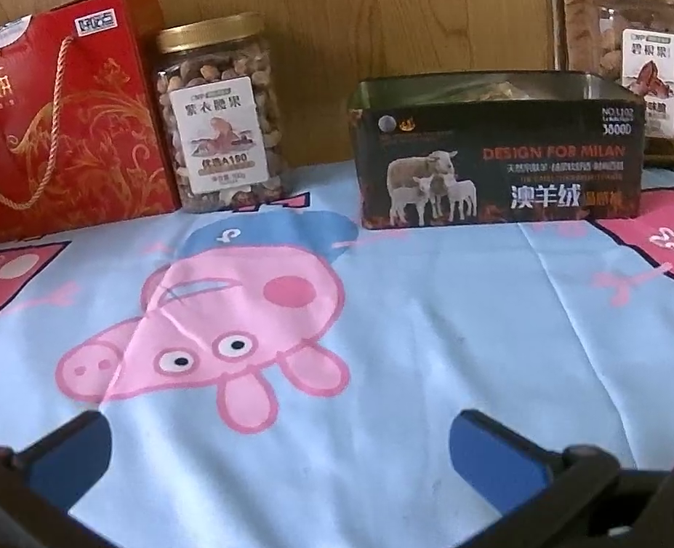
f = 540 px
How far from the camera would you say point (x=501, y=217) is?
Answer:
approx. 34.7 centimeters
I want the one farther from the camera, point (x=498, y=32) or point (x=255, y=487).
Answer:
point (x=498, y=32)
From the camera's point of view, which is nearer: point (x=330, y=534) or point (x=647, y=331)?
Answer:
point (x=330, y=534)
Work out how far point (x=438, y=324) is from the camera's viewpoint.
Answer:
approx. 26.7 centimeters
What's the range from the camera to point (x=260, y=202)?
Answer:
approx. 43.0 centimeters
Any idea how far point (x=501, y=217) is from point (x=330, y=534)?
Answer:
approx. 24.2 centimeters
